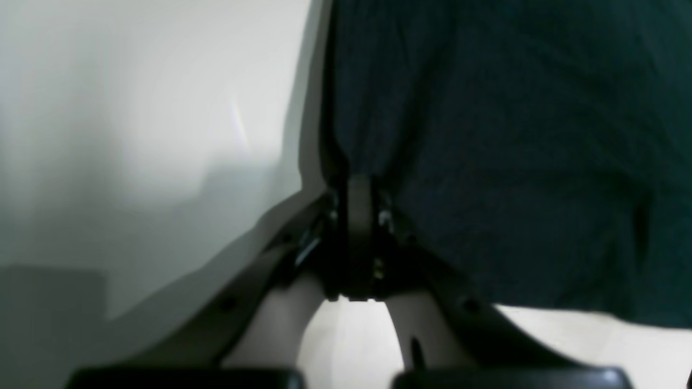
How long would a straight line from the point at 315,73 to the point at 398,167 be in centimeters? Format: JSON
Answer:
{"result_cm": 5.8}
Which one is farther, camera-wise: the point at 593,321 or the point at 333,21? Format: JSON
Answer:
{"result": "point at 593,321"}
Quick check: how far is the point at 485,327 from the point at 593,321 in centimeters? Format: JSON
Answer:
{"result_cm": 17.7}
distance camera the point at 398,167
(in centimeters) Format: JSON
Answer:
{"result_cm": 13.5}
Figure out whether the point at 576,191 or the point at 485,327 is nearer the camera. Format: JSON
Answer:
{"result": "point at 485,327"}
